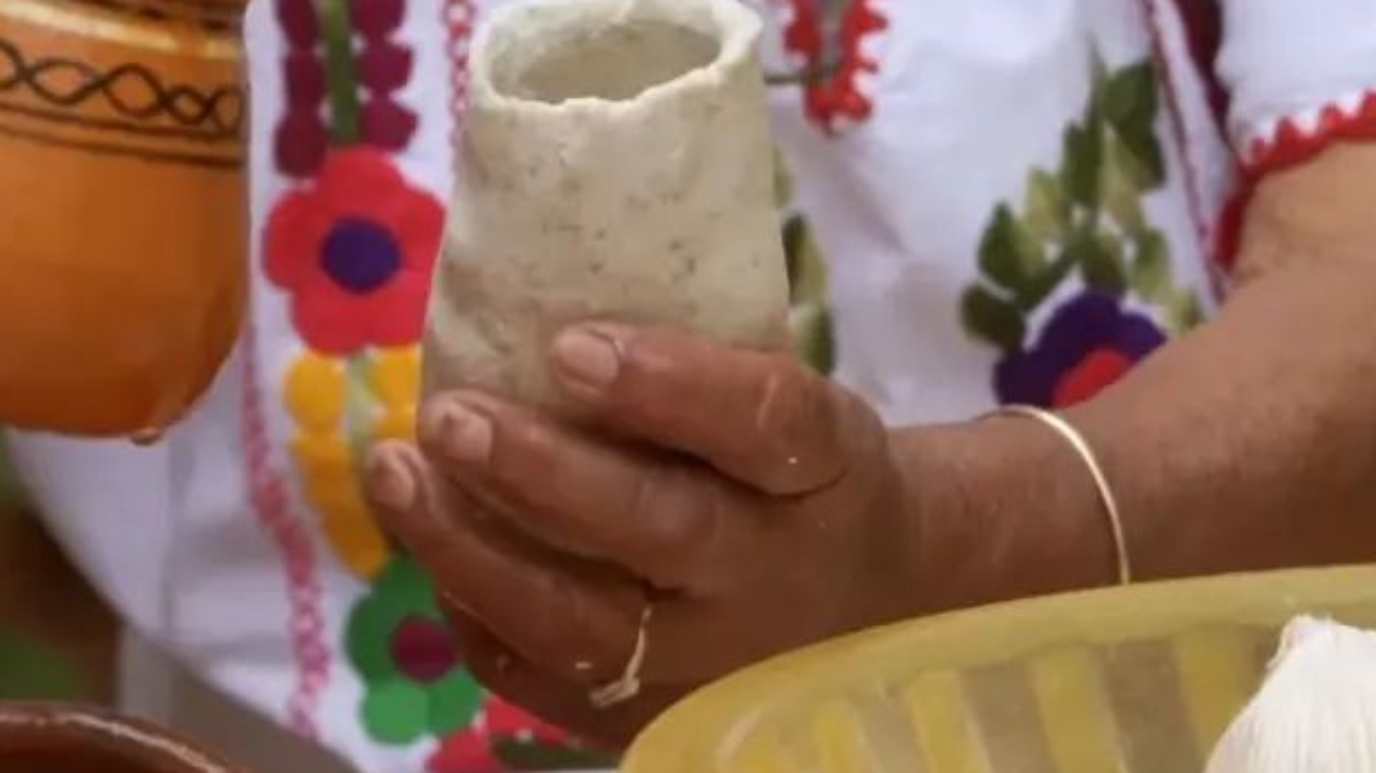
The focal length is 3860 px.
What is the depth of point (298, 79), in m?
1.18
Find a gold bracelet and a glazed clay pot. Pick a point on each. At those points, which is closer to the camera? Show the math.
Gold bracelet: at (1091, 470), depth ≈ 96.3 cm
Glazed clay pot: at (34, 173), depth ≈ 72.2 cm
Comparison: 72.2 < 96.3
Closer: glazed clay pot
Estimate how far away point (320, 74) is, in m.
1.18
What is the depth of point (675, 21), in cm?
75.6
